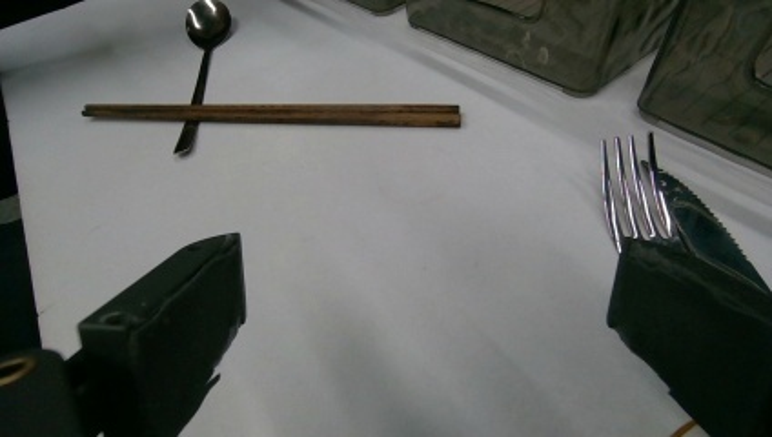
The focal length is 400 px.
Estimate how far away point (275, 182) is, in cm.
20.0
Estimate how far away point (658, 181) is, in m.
0.162
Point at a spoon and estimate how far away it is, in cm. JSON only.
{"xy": [208, 22], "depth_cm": 31.2}
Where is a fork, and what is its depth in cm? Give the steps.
Location: (639, 221)
Opposite edges: (603, 199), (659, 186)
Size in pixels = sqrt((659 - 603)^2 + (199 - 186)^2) = 57 px
Actual size ≈ 2.3 cm
Distance = focal length * actual size / size in pixels = 400 * 2.3 / 57 = 16.1 cm
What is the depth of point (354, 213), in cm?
17.9
